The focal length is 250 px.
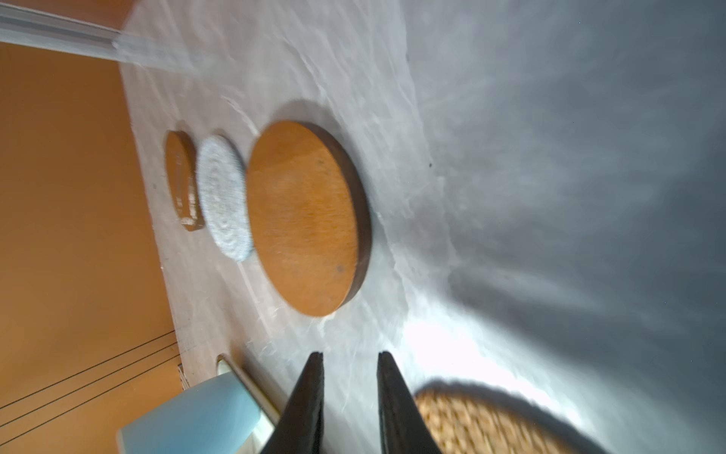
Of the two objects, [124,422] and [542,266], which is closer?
[542,266]

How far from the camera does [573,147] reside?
0.07 meters

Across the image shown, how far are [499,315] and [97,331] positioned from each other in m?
0.81

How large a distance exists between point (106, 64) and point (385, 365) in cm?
72.2

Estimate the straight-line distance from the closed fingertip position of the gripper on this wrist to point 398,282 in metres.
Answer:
0.04

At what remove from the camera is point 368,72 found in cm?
10.8

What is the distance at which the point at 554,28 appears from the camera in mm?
67

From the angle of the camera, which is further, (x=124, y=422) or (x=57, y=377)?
(x=124, y=422)

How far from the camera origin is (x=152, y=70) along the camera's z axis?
33.0 centimetres

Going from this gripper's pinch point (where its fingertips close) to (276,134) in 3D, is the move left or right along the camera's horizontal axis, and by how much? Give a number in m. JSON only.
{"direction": "left", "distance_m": 0.043}

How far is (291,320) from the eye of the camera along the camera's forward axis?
0.646ft

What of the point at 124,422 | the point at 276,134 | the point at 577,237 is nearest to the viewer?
the point at 577,237

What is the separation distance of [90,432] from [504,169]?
3.180 feet

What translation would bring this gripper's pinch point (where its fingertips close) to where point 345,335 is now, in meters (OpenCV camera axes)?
(-0.004, 0.015, 0.059)

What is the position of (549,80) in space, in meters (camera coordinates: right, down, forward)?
(0.054, -0.036, 0.070)

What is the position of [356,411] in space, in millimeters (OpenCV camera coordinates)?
(2, 113, 160)

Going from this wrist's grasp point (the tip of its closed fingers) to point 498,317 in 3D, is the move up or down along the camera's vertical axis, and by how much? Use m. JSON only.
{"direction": "up", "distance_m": 0.018}

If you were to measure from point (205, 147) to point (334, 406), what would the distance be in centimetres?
22.7

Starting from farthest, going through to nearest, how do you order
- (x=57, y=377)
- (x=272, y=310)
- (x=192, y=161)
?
(x=57, y=377) → (x=192, y=161) → (x=272, y=310)

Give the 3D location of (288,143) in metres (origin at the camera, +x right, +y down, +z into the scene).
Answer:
(-0.036, -0.038, 0.139)

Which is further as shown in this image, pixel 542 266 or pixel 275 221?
pixel 275 221

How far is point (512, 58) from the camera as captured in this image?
7.4cm

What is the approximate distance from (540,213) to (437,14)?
0.228 feet

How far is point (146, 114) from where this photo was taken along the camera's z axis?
0.40 m

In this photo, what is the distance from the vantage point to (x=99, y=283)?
548 mm

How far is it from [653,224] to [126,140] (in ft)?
2.43

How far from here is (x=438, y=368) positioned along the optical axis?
11.0cm
